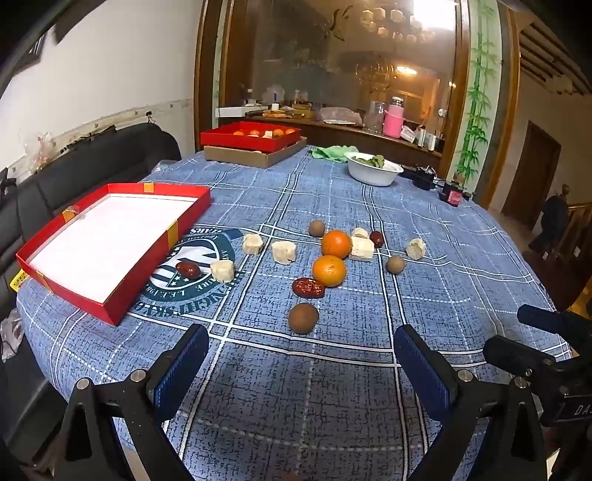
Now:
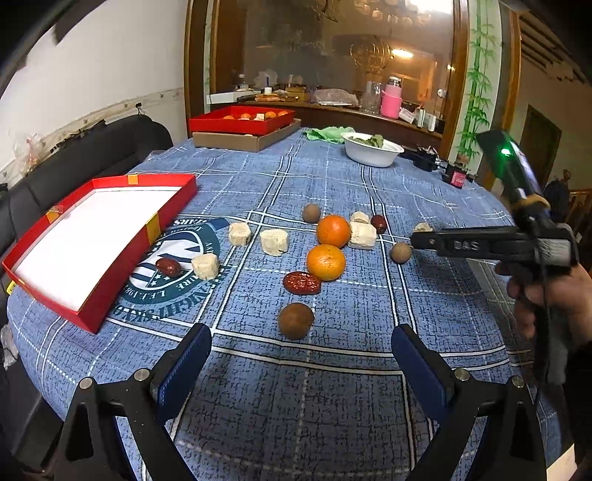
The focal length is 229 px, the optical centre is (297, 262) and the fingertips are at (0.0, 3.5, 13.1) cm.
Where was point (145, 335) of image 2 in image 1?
[167, 328]
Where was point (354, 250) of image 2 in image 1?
[354, 262]
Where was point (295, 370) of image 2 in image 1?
[302, 360]
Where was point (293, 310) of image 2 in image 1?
[301, 310]
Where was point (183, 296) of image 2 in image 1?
[202, 296]
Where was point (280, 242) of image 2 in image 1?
[289, 252]
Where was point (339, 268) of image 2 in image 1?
[341, 276]
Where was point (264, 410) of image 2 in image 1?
[275, 392]
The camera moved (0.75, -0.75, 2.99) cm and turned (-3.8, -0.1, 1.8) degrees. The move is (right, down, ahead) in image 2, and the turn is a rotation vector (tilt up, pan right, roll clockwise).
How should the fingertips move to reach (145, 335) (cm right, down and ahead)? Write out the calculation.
Match in image 1: (167, 328)
Lens distortion: too large to triangulate
Depth by eye ≈ 14.3 cm
Right of the camera ≈ -11.8 cm
Down from the camera ≈ 5.7 cm
From the fingertips = (right, down, depth) − fingertips = (-11.8, 5.7, 14.3) − (0.0, 3.5, 13.1) = (-11.8, 2.2, 1.2) cm
Is that point where the fingertips would close? no
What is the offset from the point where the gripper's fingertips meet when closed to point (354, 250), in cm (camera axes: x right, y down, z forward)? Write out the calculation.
Match in image 1: (354, 262)
Lens distortion: small
Corrected for the turn = (354, 262) rotated by (3.8, 0.1, -1.8) degrees = (354, 245)
Shift in y = 245 − 250 = -5 px, too small to triangulate
Depth by eye ≈ 23.6 cm
Right of the camera = (x − centre x) × depth ÷ focal length = (354 − 297) × 23.6 ÷ 229 = 5.9 cm
Down from the camera = (y − centre y) × depth ÷ focal length = (250 − 262) × 23.6 ÷ 229 = -1.2 cm
From the fingertips = (right, down, depth) − fingertips = (5.9, -1.2, 23.6) − (0.0, 3.5, 13.1) = (5.9, -4.7, 10.5) cm
Is that point where the fingertips would close? no
